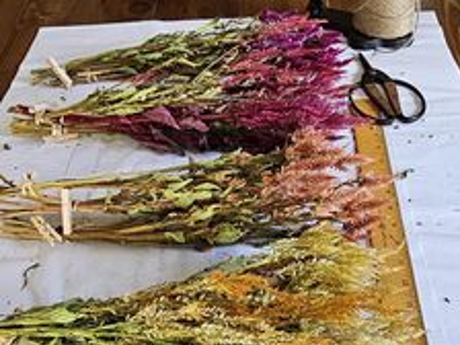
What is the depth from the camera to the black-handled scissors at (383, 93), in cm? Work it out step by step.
Edge pixels: (359, 53), (419, 119)
Actual size across the line of sight ≈ 11.8 cm
Size in pixels = √((419 − 359)² + (119 − 53)²) = 89 px
Focal length ≈ 700 px
Distance from the camera = focal length × actual size ÷ size in pixels = 700 × 11.8 ÷ 89 = 92.8 cm
